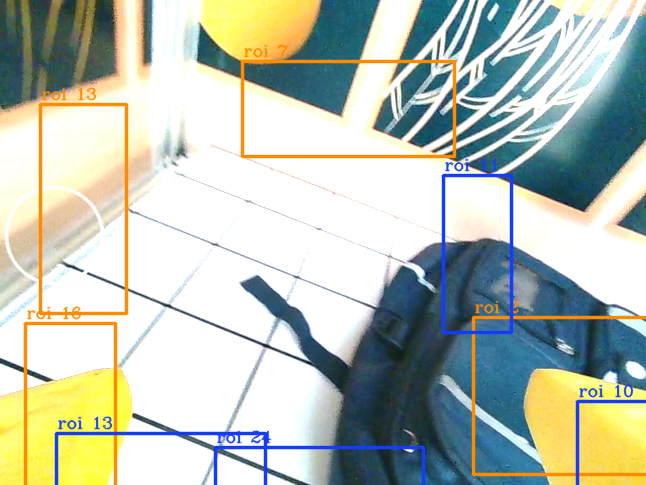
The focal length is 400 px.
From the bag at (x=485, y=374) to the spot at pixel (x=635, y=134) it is 14.9 inches.
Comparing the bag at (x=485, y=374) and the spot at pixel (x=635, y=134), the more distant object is the spot at pixel (x=635, y=134).
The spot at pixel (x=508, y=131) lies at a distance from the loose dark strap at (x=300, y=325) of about 13.9 inches.
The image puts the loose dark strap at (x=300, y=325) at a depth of 15.3 inches.
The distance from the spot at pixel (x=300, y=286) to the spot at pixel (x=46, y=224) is 10.9 inches.
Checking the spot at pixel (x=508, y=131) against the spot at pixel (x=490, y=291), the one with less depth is the spot at pixel (x=490, y=291).
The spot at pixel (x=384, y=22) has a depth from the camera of 18.2 inches.
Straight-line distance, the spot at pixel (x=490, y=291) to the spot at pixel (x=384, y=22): 12.9 inches.
